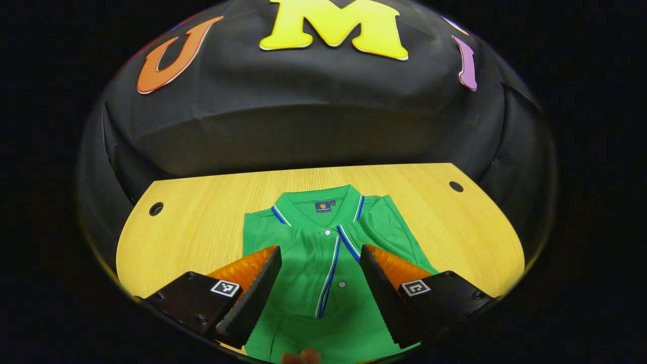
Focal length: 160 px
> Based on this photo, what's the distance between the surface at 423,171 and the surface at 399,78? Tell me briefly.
Straight line: 30.1 centimetres.
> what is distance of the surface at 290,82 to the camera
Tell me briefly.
26.6 centimetres or so.
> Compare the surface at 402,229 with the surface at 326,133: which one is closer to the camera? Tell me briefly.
the surface at 402,229
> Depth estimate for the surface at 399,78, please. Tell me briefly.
Estimated at 27.0 centimetres.
